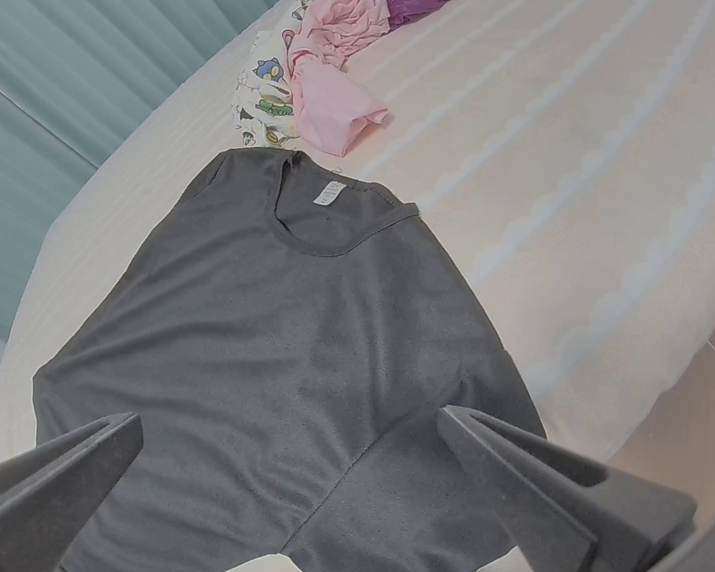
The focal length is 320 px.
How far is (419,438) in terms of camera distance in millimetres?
176

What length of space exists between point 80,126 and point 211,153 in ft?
4.282

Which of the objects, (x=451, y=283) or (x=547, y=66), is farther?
(x=547, y=66)

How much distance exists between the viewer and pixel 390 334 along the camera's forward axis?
0.212m

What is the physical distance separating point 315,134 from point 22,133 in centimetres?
171.3

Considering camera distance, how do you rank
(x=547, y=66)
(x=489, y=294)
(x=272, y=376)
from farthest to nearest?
(x=547, y=66) > (x=272, y=376) > (x=489, y=294)

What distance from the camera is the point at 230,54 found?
82.8cm

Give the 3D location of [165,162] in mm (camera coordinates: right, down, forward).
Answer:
(-410, -270, 585)

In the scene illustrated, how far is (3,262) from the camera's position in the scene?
1204mm

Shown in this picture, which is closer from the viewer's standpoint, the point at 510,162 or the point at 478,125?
the point at 510,162

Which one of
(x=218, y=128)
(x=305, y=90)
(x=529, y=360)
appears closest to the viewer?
(x=529, y=360)

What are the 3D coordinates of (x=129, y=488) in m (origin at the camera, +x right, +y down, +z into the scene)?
(-0.200, 0.198, 0.225)

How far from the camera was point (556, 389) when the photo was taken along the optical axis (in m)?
0.170

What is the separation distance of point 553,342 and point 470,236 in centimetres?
9.1

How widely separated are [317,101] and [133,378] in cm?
37.5

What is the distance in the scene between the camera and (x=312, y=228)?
294 mm

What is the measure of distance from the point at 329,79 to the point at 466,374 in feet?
1.057

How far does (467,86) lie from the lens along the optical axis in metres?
0.300

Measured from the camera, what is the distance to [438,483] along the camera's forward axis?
0.165 meters

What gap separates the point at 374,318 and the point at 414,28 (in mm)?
445

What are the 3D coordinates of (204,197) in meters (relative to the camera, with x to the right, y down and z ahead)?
(-0.201, -0.118, 0.385)

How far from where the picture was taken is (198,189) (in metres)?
0.400
